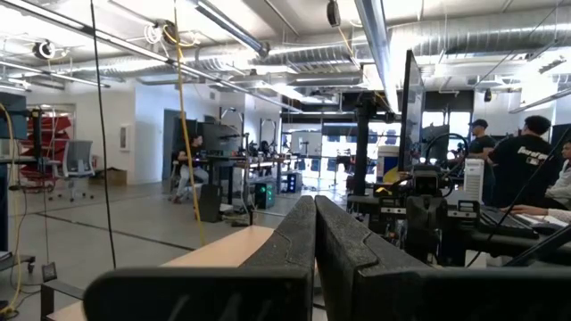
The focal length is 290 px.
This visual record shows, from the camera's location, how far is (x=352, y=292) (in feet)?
0.199

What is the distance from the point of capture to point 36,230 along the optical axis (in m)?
3.081

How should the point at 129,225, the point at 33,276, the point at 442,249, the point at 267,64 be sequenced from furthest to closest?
the point at 267,64, the point at 129,225, the point at 33,276, the point at 442,249

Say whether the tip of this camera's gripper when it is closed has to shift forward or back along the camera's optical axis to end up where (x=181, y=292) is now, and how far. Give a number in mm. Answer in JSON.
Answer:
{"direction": "back", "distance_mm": 75}

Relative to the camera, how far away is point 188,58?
14.870 ft

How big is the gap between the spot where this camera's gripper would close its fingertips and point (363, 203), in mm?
1028

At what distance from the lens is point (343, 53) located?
3.940m

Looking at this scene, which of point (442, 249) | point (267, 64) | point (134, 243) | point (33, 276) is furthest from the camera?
point (267, 64)

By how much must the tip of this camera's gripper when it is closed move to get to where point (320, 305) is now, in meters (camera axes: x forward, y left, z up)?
(0.465, -0.056, -0.266)

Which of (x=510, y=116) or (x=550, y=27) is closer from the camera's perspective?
(x=550, y=27)

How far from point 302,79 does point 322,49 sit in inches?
41.01

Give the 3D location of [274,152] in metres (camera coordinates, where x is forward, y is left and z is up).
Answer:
(5.177, 0.241, 0.181)

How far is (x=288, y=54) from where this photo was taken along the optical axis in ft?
13.503

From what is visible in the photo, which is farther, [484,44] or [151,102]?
[151,102]

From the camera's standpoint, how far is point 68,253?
101.09 inches

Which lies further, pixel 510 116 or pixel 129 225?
pixel 510 116

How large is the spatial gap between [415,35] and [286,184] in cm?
299.2

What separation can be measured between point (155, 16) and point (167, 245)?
2913mm

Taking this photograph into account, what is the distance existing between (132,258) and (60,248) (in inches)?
29.17

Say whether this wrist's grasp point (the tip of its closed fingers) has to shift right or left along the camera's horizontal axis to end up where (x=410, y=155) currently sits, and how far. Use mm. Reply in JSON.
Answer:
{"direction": "right", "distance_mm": 425}

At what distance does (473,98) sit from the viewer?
15.194 ft

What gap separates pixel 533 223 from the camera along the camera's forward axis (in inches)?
39.38

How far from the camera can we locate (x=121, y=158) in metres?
5.459

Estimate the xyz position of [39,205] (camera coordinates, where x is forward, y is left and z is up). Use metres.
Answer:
(3.925, 3.409, -0.584)

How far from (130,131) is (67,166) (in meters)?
1.323

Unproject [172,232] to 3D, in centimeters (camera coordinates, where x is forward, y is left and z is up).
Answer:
(326.5, 130.6, -78.5)

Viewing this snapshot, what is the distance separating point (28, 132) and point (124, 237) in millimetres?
1327
